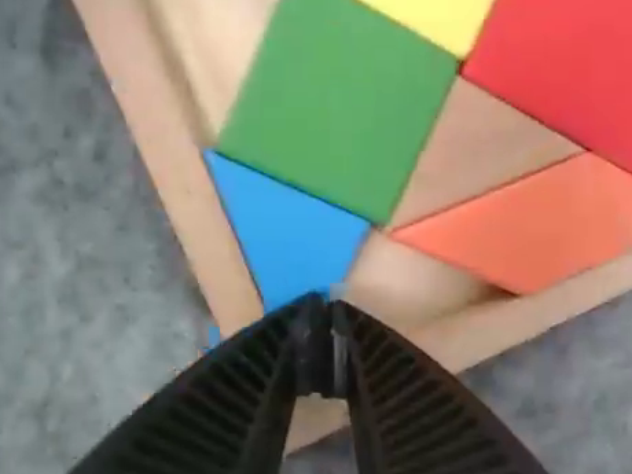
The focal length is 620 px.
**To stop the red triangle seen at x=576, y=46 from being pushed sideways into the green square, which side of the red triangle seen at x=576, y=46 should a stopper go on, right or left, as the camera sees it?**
left

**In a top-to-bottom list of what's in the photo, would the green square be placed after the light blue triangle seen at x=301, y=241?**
no

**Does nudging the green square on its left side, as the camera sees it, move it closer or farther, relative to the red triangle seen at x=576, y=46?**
closer

